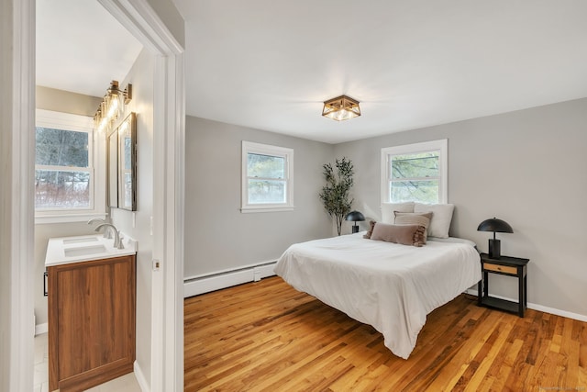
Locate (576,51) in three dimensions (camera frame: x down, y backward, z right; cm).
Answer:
(-103, -187, 201)

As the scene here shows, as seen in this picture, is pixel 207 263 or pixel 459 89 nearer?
pixel 459 89

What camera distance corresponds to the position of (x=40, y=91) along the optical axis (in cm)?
258

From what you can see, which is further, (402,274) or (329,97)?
(329,97)

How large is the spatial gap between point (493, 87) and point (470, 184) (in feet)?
4.59

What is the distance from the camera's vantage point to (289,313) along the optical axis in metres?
2.92

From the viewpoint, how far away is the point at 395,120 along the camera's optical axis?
11.6ft

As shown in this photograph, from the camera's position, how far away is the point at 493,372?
1.95 metres

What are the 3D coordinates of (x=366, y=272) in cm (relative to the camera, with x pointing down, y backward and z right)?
(67, -229, 64)

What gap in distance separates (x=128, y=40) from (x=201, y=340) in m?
2.46

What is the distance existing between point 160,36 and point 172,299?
4.64 feet

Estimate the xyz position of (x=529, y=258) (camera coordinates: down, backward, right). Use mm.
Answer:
(723, -3037, 2737)

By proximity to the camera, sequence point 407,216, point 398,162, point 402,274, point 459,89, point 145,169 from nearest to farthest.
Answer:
1. point 145,169
2. point 402,274
3. point 459,89
4. point 407,216
5. point 398,162

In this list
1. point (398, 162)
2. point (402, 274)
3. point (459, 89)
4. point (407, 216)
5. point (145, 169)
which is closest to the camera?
point (145, 169)

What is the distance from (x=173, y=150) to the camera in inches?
58.8

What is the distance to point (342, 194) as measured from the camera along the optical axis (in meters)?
4.87

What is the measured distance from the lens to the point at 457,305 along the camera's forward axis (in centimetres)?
317

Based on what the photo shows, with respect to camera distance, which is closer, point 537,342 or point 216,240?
point 537,342

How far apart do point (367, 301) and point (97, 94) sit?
3.39 m

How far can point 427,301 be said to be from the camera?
2.22m

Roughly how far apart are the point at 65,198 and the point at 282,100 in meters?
2.49

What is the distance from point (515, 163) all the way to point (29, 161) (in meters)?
4.17

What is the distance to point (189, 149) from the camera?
11.2 feet
